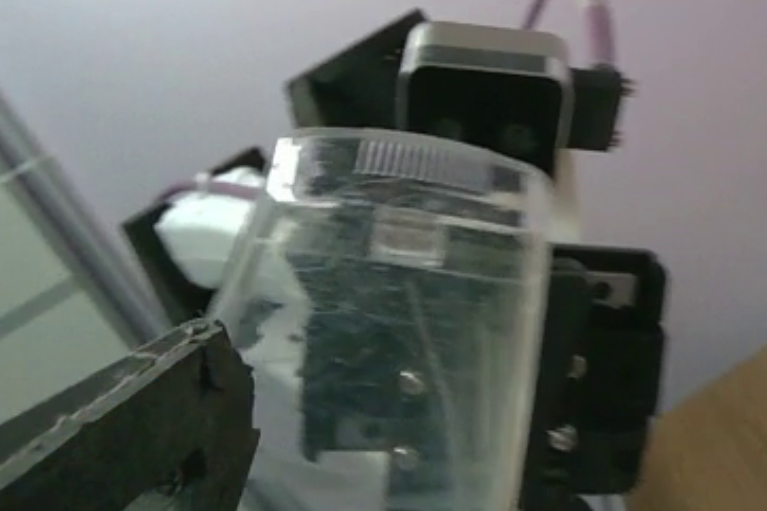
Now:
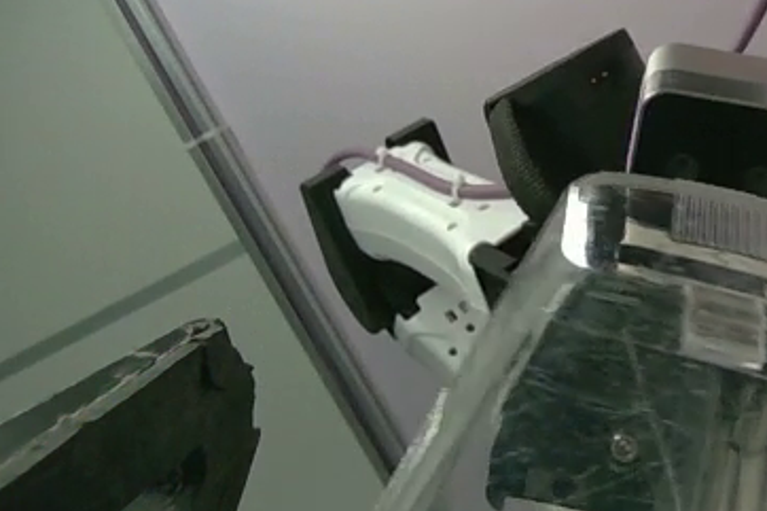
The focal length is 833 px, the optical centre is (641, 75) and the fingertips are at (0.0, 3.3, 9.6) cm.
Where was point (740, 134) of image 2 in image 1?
[496, 98]
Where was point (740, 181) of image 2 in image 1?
[496, 137]
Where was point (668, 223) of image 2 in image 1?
[352, 160]
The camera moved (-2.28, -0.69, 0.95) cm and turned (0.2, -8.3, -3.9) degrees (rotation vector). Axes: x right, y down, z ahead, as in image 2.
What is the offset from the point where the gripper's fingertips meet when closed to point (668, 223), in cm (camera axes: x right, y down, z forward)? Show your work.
In image 1: (352, 160)
Lens distortion: small
With the camera's turn undone = (352, 160) rotated by (-0.2, 8.3, 3.9) degrees = (477, 145)
Parallax in x = 477 − 668 = -191 px
Pixels from centre = 477 − 641 = -164 px
Depth = (focal length × move right − pixels from centre × move ahead) ÷ parallax = (833 × (-2.28) − (-164) × 0.95) ÷ (-191) = (-1899.24 − (-155.8)) ÷ (-191) = -1743.44 ÷ (-191) = 9.1 cm
Right of the camera = (x − centre x) × depth ÷ focal length = (668 − 641) × 9.1 ÷ 833 = 0.3 cm
Down from the camera = (y − centre y) × depth ÷ focal length = (223 − 75) × 9.1 ÷ 833 = 1.6 cm
Offset = (right, down, depth) − fingertips = (0.3, 1.6, 9.1) − (0.0, 3.3, 9.6) = (0.3, -1.7, -0.5) cm
If I closed now, would that point be between the fingertips? maybe
